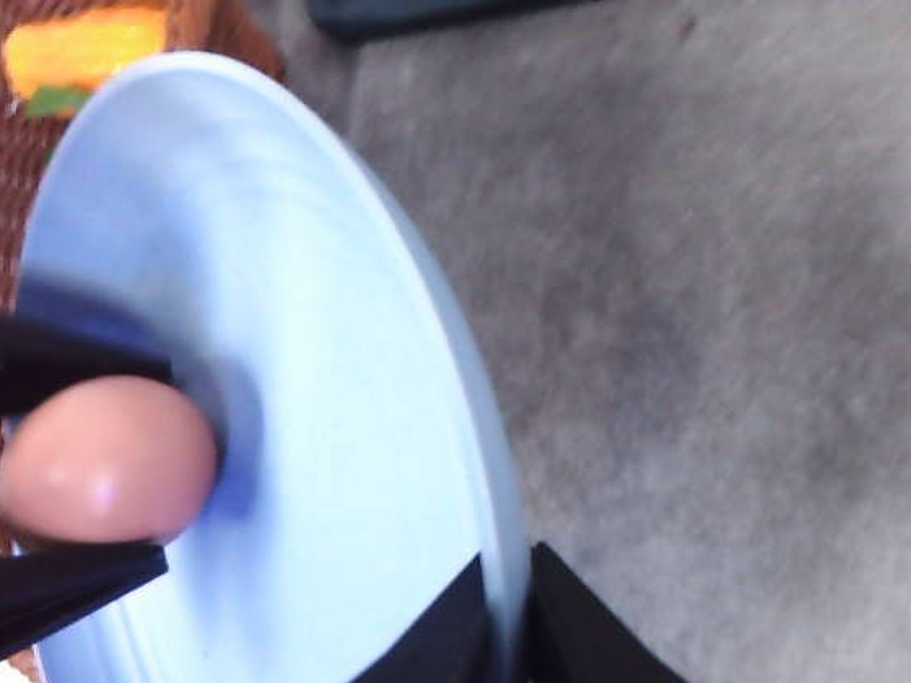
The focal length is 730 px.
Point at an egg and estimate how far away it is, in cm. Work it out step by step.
Position in the image: (111, 462)
Edge pixels: (104, 378), (104, 542)
Size in the image = 542 - 378 = 164 px
True size ≈ 3.8 cm
Depth = focal length · true size / size in the image = 730 · 3.8 / 164 = 16.9 cm
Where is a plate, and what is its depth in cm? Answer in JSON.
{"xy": [209, 231], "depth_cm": 17.1}
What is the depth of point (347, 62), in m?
0.29
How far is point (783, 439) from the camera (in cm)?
18.4
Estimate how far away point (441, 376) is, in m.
0.10
